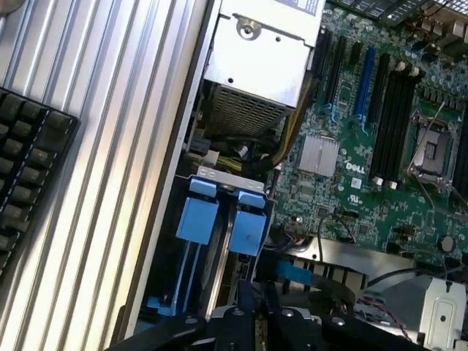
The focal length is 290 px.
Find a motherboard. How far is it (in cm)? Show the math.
Position in the image: (376, 159)
Endpoints: (365, 247), (416, 28)
Size in the image = √((416 − 365)² + (247 − 28)²) = 225 px
Physical size ≈ 28.8 cm
Depth = focal length × physical size ÷ size in the image = 290 × 28.8 ÷ 225 = 37.1 cm
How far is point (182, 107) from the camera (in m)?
0.17
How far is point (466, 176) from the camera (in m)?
0.38
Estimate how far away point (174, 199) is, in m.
0.18
